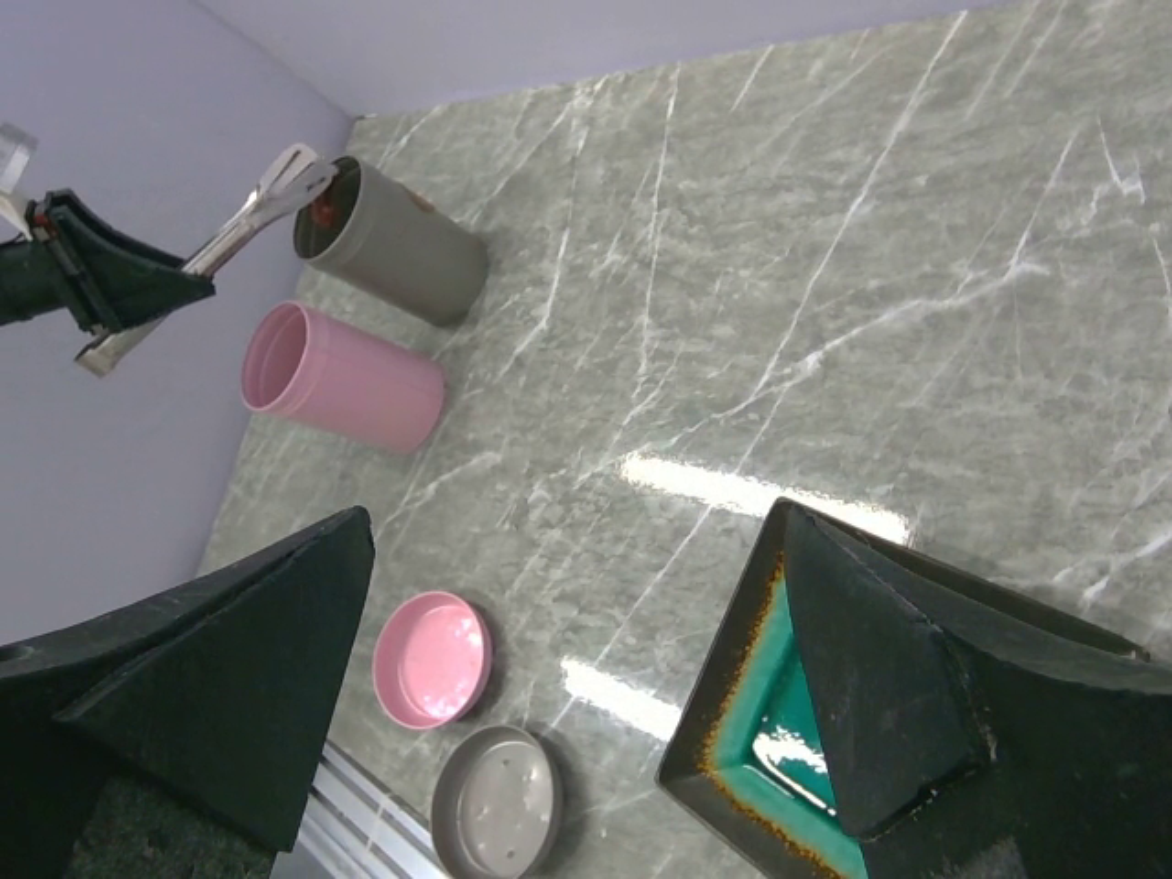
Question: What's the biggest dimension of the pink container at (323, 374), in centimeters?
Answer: Approximately 18.5 cm

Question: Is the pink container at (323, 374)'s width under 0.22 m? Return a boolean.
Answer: True

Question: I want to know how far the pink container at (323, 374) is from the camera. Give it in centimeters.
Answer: Approximately 61.7 cm

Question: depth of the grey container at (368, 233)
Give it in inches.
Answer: Approximately 24.9 in

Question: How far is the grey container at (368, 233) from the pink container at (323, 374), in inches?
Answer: Approximately 5.2 in

